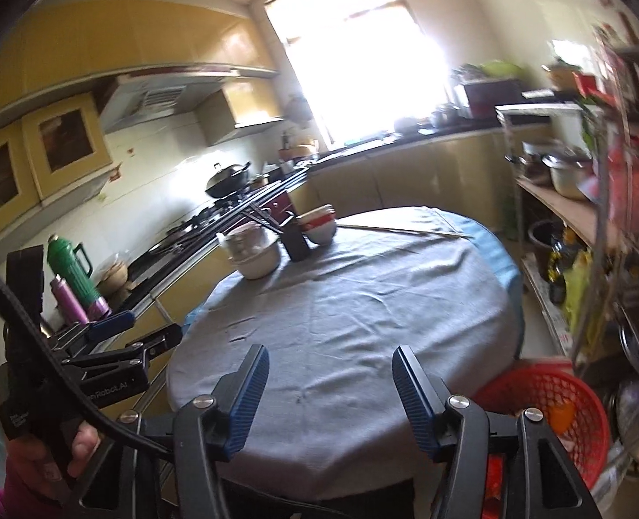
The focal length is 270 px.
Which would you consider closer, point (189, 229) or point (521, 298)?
point (521, 298)

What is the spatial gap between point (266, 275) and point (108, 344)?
0.560 metres

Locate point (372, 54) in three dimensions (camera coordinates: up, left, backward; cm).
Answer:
(173.0, -42.1, -173.6)

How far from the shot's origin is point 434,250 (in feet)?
1.903

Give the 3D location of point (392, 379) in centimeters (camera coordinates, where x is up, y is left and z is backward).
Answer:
(-16.3, -9.9, -33.0)

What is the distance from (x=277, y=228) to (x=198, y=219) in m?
0.594

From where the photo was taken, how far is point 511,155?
821mm

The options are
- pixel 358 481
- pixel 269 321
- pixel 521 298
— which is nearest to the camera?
pixel 358 481

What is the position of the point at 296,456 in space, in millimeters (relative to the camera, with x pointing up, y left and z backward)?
(-247, 31, -273)

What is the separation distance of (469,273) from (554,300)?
24.78 inches

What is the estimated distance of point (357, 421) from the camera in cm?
29.3

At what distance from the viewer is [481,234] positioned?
0.557m

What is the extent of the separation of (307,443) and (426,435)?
0.929 ft

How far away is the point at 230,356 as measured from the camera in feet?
1.715

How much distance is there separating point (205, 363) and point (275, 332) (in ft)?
0.588

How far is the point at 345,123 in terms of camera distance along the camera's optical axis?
2175 mm

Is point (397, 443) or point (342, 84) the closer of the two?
point (397, 443)

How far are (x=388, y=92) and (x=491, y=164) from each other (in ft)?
3.565

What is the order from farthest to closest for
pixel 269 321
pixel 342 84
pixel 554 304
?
pixel 342 84
pixel 554 304
pixel 269 321

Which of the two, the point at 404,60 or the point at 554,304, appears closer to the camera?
the point at 554,304

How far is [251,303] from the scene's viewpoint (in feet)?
2.301

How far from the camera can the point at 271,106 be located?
79.39 inches

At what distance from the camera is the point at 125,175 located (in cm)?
118.0
